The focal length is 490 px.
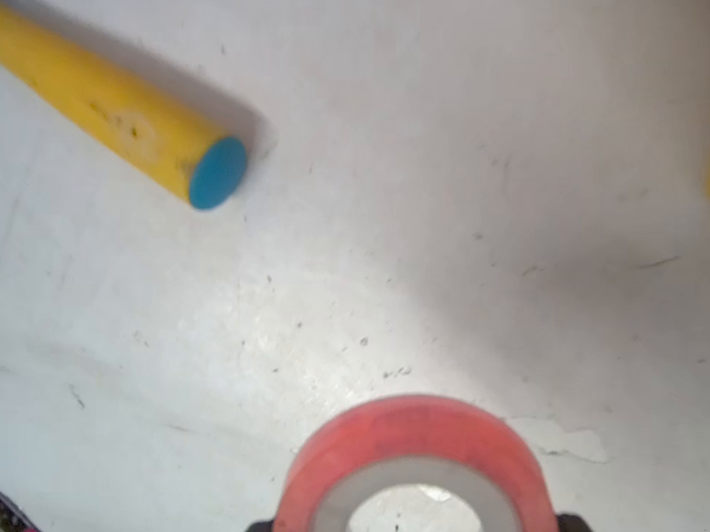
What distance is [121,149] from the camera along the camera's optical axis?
0.161 metres

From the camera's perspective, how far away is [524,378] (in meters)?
0.159

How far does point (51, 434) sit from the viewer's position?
8.01 inches

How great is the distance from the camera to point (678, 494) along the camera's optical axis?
15.1 centimetres

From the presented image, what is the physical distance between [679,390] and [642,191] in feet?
0.204

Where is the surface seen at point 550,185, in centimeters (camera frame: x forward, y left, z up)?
(15.1, -6.4, 2.4)

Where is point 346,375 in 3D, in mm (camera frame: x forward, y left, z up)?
(174, 2, -36)

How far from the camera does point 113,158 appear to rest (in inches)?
7.31

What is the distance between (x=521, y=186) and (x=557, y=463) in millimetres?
89

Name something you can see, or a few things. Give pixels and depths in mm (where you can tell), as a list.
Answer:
- pink-red see-through tape ring (406,434)
- white marble tabletop (477,220): 158 mm

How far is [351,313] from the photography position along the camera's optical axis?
0.171m

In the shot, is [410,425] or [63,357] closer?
[410,425]

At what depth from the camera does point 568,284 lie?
0.153 metres

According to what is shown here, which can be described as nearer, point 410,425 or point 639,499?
point 410,425

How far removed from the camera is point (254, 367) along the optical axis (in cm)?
18.1

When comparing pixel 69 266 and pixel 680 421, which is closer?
pixel 680 421

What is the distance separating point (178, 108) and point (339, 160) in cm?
5.1

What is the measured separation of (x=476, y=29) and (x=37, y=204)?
6.62 inches
